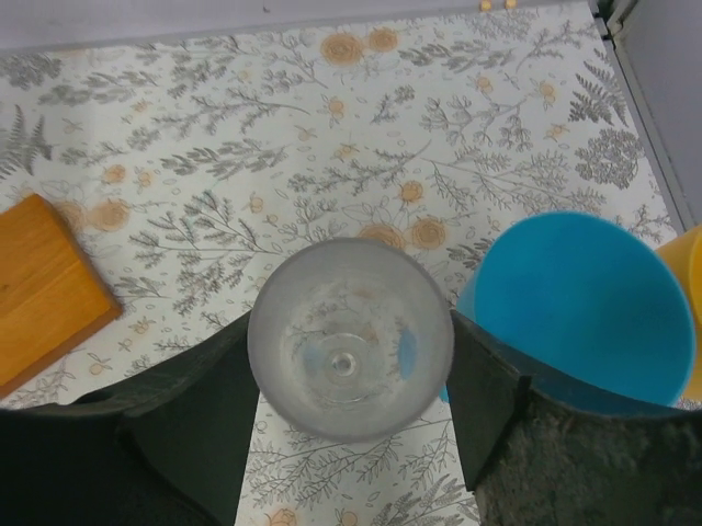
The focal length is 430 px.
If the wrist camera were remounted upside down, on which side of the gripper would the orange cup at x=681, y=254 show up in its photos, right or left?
left
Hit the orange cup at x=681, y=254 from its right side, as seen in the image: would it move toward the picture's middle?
yes
